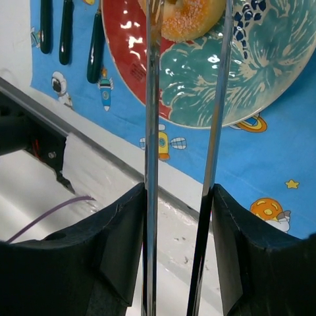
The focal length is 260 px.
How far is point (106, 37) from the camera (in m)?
0.279
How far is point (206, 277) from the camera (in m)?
0.355
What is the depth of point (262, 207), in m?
0.279
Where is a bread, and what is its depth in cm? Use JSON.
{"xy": [186, 16], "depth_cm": 20.9}
